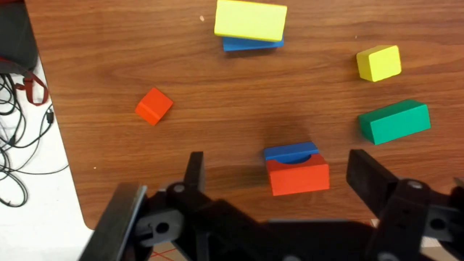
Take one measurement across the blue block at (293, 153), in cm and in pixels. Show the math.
Physical span ≈ 6.0 cm
Edge pixels: (264, 158), (317, 150)
Apparent span = √((317 − 264)² + (158 − 150)²) = 54 px
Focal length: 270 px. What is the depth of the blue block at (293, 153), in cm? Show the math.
Depth = focal length × physical span ÷ apparent span = 270 × 6.0 ÷ 54 = 30.0 cm
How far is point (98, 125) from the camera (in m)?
0.321
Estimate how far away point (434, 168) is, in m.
0.335
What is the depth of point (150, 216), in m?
0.109
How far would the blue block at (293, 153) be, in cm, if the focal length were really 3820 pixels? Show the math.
Depth = focal length × physical span ÷ apparent span = 3820 × 6.0 ÷ 54 = 424.4 cm
